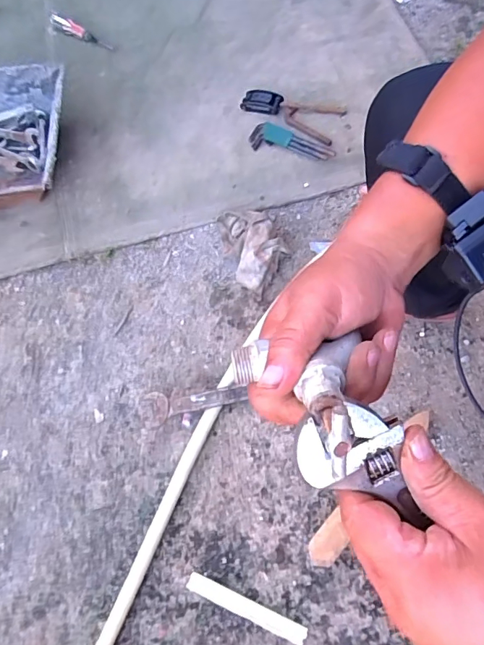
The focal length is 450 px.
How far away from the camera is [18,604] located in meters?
0.718

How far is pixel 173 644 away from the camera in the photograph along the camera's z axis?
67.3cm

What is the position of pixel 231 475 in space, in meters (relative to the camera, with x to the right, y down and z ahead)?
(-0.004, 0.225, 0.732)

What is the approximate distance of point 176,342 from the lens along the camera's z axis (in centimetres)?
81.4

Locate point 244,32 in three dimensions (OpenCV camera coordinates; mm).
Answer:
(14, -673, 998)

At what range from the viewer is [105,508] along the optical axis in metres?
0.746

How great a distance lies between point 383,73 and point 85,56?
2.131 feet

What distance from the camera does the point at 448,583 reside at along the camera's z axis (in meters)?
0.198

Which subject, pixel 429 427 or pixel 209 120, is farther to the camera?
pixel 209 120

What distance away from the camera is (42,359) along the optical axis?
0.838m

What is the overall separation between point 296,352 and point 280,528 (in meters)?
0.540

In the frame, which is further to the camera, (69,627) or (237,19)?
(237,19)

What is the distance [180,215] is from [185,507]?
50.0 centimetres

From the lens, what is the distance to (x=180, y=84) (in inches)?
38.31

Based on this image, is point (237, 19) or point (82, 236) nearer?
point (82, 236)

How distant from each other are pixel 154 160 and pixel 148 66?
0.247 metres

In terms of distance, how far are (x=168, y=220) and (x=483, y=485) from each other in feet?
2.304

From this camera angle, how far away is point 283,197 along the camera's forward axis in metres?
0.873

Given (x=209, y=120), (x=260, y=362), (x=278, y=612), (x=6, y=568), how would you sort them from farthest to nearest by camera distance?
(x=209, y=120) → (x=6, y=568) → (x=278, y=612) → (x=260, y=362)

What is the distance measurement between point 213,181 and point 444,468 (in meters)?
0.794

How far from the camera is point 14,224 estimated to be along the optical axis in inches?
35.95

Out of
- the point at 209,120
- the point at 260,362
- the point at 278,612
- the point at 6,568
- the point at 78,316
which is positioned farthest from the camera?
the point at 209,120

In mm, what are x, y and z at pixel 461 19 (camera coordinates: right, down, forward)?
(543, -752, 973)
